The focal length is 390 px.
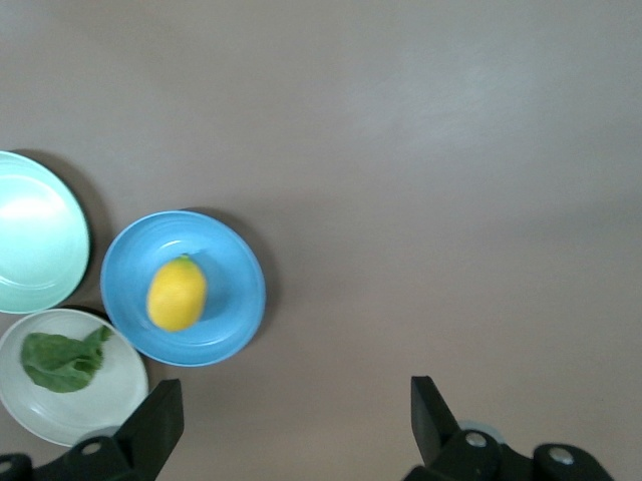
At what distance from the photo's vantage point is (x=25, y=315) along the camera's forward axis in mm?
507

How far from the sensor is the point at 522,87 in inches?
16.79

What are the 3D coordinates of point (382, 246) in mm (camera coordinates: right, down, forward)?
(72, 5, 471)

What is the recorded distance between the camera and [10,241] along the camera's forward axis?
473 mm

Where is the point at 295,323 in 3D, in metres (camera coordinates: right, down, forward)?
(-0.036, 0.104, 0.497)

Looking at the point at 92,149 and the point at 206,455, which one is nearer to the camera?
the point at 92,149

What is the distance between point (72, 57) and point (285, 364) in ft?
1.466

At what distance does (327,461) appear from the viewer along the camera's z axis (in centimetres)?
53.7

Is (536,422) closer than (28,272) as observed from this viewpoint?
No

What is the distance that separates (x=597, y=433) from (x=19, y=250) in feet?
2.557

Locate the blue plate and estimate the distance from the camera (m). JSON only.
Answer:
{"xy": [230, 267], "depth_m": 0.472}

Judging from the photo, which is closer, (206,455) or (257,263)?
(257,263)

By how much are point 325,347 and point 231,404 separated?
0.155 meters

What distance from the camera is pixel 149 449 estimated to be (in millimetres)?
120

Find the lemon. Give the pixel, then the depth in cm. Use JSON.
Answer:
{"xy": [176, 293], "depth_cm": 43.1}

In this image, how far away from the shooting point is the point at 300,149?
451 millimetres

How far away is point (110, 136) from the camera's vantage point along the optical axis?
45.7 centimetres

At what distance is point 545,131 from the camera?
1.427 ft

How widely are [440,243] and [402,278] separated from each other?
0.062m
